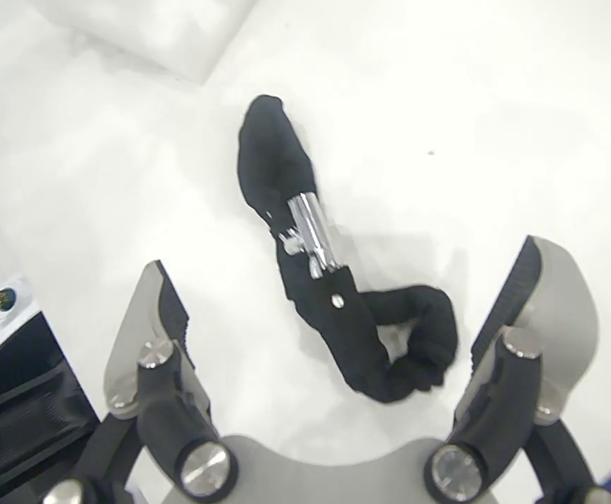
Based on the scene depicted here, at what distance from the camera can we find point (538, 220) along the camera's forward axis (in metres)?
0.217

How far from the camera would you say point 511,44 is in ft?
0.773

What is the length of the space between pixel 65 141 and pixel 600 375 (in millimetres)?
475

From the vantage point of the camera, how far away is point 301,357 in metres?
0.245

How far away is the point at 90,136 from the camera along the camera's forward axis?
12.66 inches

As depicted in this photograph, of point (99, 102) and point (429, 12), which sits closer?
point (429, 12)

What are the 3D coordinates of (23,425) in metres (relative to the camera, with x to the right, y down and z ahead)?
(-0.568, 0.350, 0.682)

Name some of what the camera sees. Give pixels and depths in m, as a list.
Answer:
- short chrome barrel (313, 231): 0.210 m
- lock (280, 160): 0.233 m
- shallow white tray (245, 3): 0.285 m

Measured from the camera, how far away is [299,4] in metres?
0.286

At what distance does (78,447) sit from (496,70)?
0.981 m

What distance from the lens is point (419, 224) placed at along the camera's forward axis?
23.7 cm

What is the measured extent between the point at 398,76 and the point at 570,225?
6.45 inches

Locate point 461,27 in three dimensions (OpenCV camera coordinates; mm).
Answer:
(124, -176, 247)

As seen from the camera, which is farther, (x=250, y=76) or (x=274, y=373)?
(x=250, y=76)

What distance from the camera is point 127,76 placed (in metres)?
0.322

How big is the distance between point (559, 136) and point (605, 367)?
15.6 centimetres

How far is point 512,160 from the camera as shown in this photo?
226 mm
